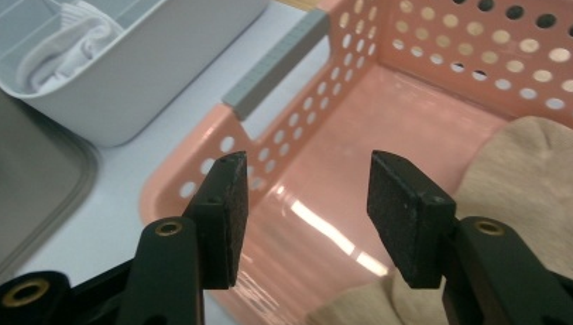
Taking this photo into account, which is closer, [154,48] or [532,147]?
[532,147]

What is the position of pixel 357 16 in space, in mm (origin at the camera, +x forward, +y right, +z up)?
(194, 45, 93)

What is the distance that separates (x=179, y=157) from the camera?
0.143 m

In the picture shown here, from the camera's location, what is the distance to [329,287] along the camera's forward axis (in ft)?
0.600

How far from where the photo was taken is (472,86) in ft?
0.704

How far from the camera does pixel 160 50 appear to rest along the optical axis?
0.754 ft

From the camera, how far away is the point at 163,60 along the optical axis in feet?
0.778

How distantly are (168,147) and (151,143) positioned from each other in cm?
1.7

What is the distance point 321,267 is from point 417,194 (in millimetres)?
129

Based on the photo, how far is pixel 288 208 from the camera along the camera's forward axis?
20.8 centimetres

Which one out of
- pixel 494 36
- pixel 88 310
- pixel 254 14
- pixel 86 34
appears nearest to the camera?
pixel 88 310

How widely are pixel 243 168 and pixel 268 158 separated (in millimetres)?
99

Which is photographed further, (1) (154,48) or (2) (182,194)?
(1) (154,48)

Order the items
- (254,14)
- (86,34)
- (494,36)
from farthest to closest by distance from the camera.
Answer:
(254,14) > (86,34) > (494,36)

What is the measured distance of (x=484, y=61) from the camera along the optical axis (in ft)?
0.644

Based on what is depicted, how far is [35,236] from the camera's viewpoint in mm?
232

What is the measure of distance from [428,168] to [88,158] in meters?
0.269

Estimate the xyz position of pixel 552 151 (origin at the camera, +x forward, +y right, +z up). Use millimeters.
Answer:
(188, 163, 6)

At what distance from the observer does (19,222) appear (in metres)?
0.240

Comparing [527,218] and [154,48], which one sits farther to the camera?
[154,48]

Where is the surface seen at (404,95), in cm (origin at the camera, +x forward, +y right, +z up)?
(23.3, 9.0, 5.1)

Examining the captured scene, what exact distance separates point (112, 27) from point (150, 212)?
6.07 inches

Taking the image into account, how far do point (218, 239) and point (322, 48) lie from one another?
23.6cm
